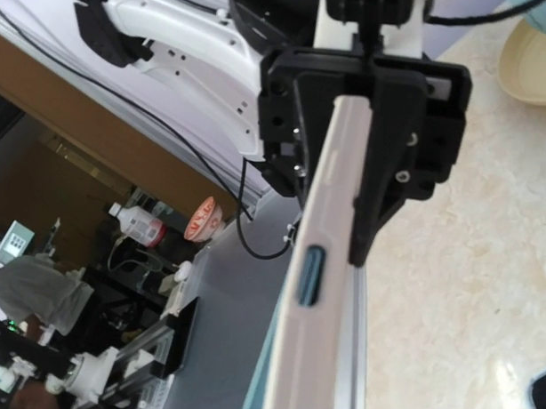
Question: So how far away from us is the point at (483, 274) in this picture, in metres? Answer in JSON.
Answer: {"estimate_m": 0.369}

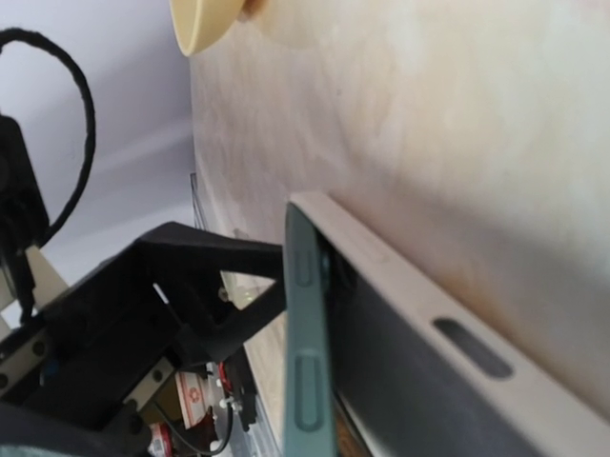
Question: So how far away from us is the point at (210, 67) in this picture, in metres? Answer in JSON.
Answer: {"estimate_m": 0.352}

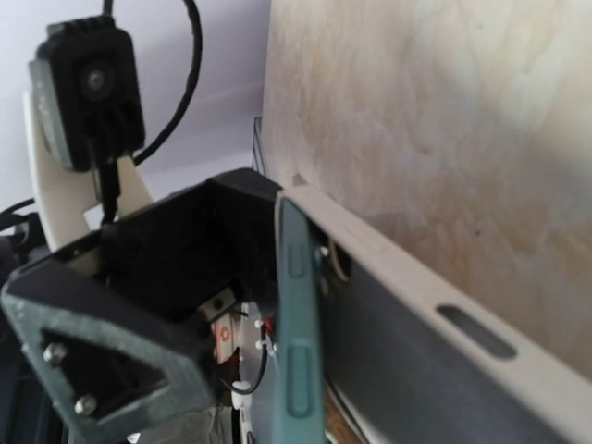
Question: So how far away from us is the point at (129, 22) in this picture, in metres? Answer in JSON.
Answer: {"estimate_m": 0.483}

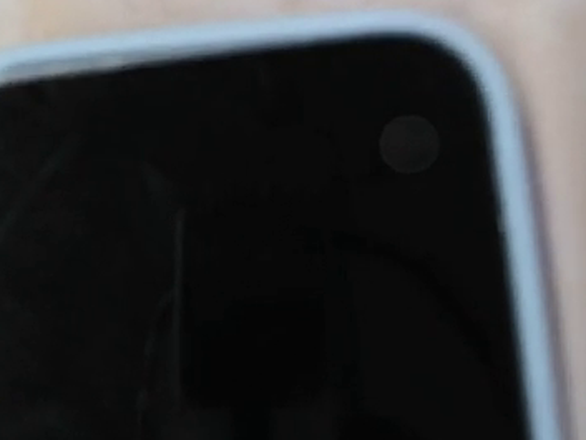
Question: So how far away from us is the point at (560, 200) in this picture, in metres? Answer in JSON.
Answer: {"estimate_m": 0.116}

